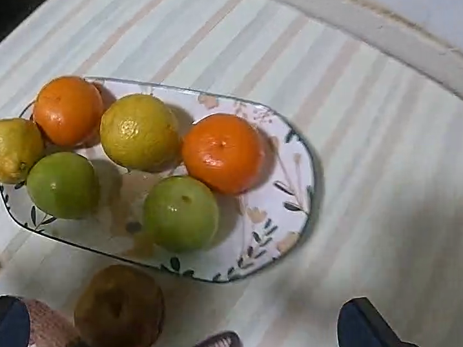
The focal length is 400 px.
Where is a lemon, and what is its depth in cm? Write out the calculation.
Position in the image: (139, 137)
Edges: (100, 132), (177, 132)
Size in pixels = 177 - 100 = 77 px
Real size ≈ 6.0 cm
Distance = focal length × real size / size in pixels = 400 × 6.0 / 77 = 31.2 cm
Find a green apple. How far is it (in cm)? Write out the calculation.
Position in the image: (179, 213)
Edges: (143, 214), (218, 214)
Size in pixels = 218 - 143 = 75 px
Real size ≈ 5.2 cm
Distance = focal length × real size / size in pixels = 400 × 5.2 / 75 = 27.7 cm
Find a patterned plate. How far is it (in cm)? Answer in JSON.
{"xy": [265, 221], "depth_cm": 31.1}
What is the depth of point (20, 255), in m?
0.34
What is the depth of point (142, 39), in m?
0.42
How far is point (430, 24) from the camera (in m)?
0.32
